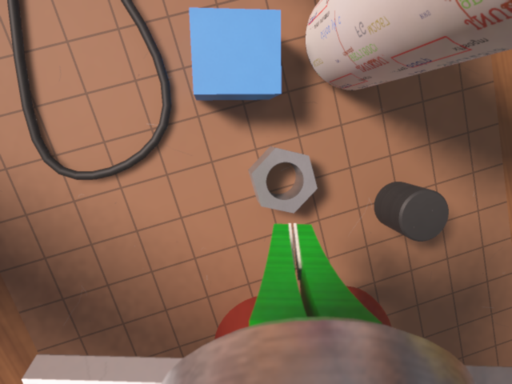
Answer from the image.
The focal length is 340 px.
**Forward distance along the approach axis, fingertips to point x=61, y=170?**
Around 6.1 cm to go.

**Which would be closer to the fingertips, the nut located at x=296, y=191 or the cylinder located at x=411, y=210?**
The nut is nearer.

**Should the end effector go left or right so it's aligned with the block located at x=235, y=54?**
Hmm, left.

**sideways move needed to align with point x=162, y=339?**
About 7.0 cm left, I think.

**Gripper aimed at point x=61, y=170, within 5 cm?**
nope

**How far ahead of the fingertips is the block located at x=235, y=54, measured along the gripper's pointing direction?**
Around 6.9 cm to go.

